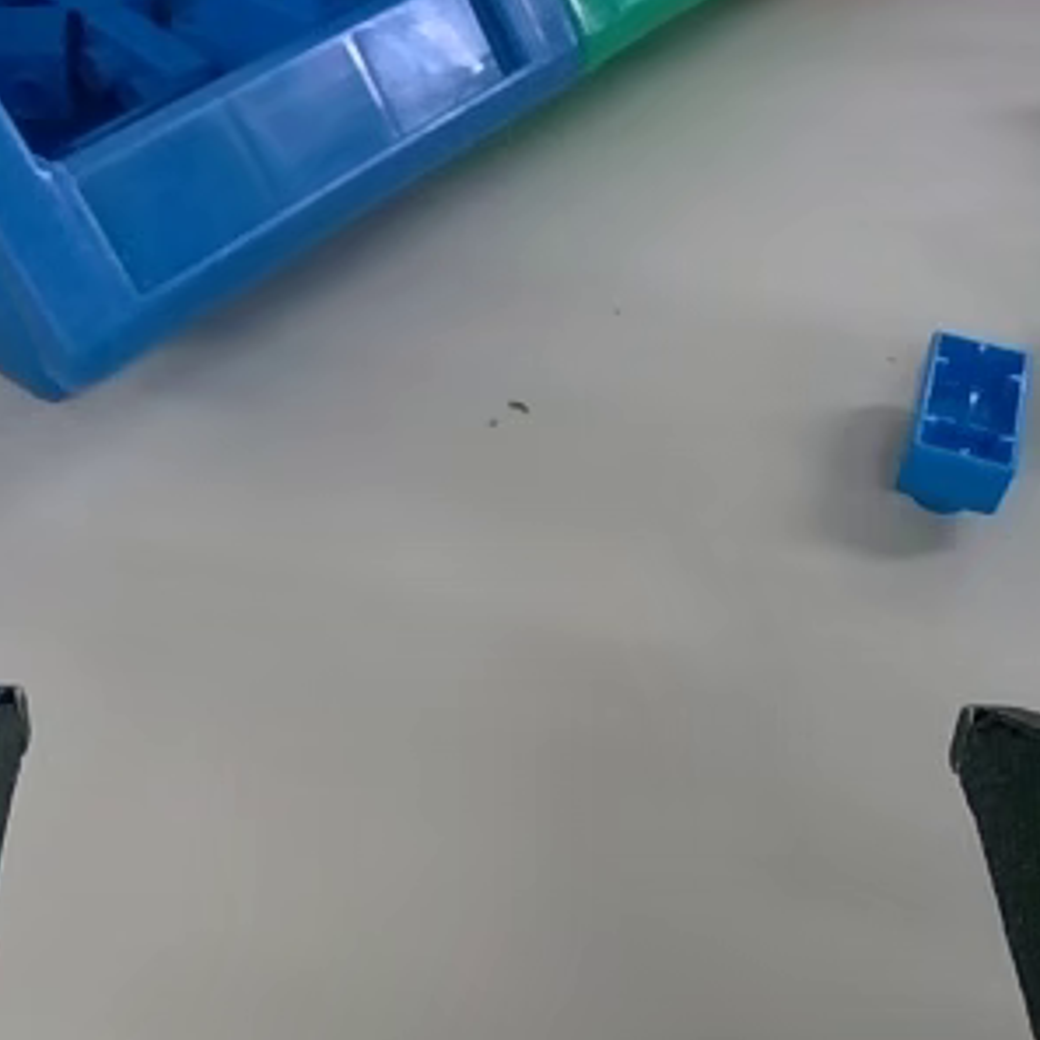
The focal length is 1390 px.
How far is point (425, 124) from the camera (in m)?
0.227
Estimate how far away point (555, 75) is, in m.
0.248
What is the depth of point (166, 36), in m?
0.272
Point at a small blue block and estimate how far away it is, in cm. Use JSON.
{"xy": [968, 432], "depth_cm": 20.6}
